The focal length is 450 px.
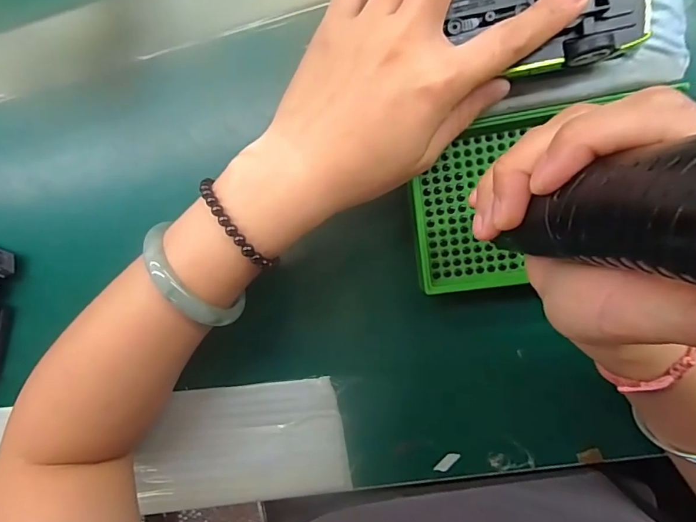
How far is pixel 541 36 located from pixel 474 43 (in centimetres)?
3.1

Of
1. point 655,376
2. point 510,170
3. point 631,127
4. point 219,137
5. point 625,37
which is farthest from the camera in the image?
point 219,137

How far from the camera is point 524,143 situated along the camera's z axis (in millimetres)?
171

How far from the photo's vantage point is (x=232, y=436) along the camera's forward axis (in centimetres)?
29.6

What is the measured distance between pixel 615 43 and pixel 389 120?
11.4cm

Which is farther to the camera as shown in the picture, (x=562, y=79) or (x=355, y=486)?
(x=355, y=486)

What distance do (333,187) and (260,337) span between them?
0.138 m

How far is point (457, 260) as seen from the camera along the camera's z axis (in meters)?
0.273

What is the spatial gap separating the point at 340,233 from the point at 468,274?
83 millimetres

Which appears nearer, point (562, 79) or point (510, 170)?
point (510, 170)

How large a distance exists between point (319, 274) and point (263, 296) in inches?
1.62

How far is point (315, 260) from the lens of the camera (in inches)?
11.90

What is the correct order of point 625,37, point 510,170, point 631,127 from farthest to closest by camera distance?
point 625,37, point 510,170, point 631,127

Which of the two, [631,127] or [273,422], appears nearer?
[631,127]

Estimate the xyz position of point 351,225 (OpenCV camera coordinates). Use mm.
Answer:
(1, -23, 298)

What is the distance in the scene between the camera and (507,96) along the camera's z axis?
244 mm

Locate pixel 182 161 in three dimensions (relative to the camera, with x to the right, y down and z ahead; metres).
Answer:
(-0.107, -0.064, 0.280)

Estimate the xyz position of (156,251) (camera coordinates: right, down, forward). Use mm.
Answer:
(-94, -4, 211)

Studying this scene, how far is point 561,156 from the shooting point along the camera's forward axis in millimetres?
152

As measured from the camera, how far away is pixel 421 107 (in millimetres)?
202

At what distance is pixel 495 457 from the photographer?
294 millimetres

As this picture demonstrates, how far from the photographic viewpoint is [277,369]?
0.993ft

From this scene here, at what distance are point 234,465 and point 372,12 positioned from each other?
0.920 feet
